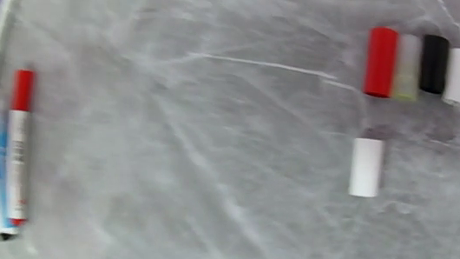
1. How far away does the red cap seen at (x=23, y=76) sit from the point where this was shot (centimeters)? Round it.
28 centimeters.
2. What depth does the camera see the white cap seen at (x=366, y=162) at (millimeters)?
193 millimeters.
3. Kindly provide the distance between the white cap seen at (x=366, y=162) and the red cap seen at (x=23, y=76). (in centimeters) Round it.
30 centimeters.
